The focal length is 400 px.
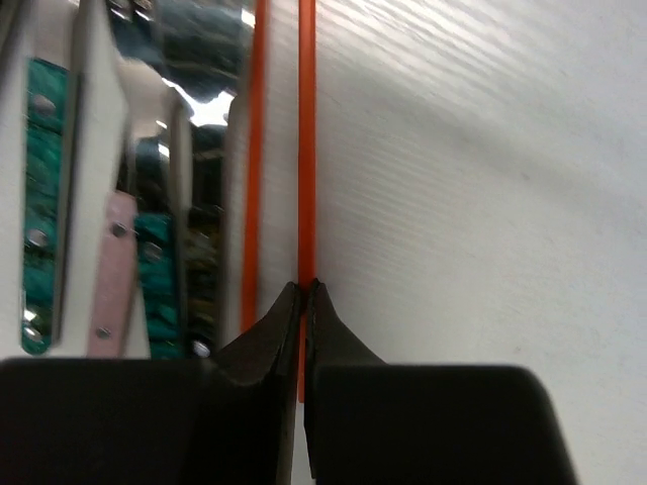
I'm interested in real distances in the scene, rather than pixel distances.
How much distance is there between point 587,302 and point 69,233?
19.6cm

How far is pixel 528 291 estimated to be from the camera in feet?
0.48

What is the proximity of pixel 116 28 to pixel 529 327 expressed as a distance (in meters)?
0.17

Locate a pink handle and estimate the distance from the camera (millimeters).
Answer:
(114, 274), 141 millimeters

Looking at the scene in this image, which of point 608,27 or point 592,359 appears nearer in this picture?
point 608,27

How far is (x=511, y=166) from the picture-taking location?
0.13 m

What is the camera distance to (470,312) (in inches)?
6.00

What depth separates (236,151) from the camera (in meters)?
0.13

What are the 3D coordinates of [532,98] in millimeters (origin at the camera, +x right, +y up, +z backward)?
(64, 46, -121)

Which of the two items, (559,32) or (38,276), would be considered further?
(38,276)

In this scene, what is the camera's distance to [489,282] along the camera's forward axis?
14.7 cm

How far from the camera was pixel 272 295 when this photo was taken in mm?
152

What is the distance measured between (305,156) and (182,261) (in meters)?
0.06

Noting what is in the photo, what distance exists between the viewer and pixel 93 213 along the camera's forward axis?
141 millimetres

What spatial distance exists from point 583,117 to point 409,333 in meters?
0.10

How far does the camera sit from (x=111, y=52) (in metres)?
0.12

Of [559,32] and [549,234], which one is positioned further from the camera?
[549,234]

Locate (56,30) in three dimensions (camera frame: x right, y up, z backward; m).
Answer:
(-0.080, 0.065, -0.118)
